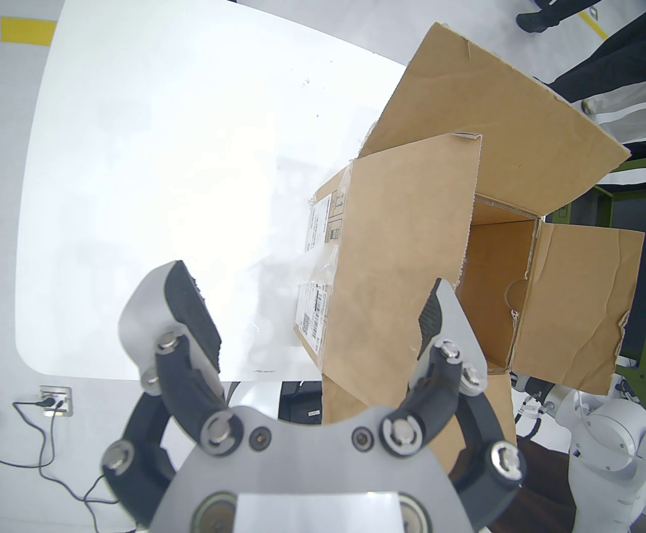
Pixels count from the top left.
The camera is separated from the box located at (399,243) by 0.18 metres.
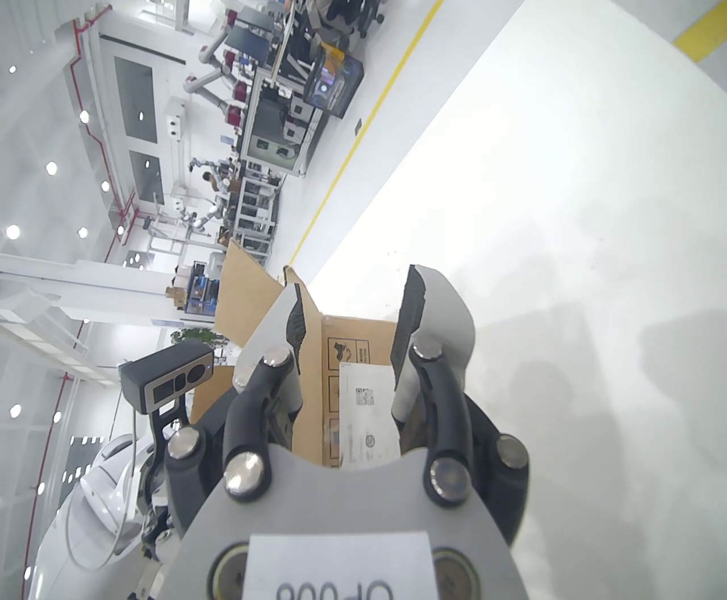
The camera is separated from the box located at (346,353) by 0.28 metres.
